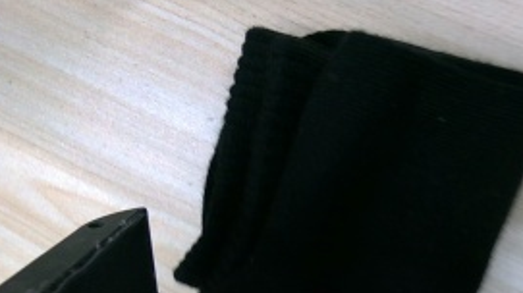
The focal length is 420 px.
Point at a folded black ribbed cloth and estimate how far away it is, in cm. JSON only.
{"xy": [394, 147], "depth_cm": 11.1}
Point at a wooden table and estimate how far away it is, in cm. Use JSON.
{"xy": [27, 110], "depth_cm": 14.8}
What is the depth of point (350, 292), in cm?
12.5
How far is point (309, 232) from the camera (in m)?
0.12
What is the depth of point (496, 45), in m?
0.11
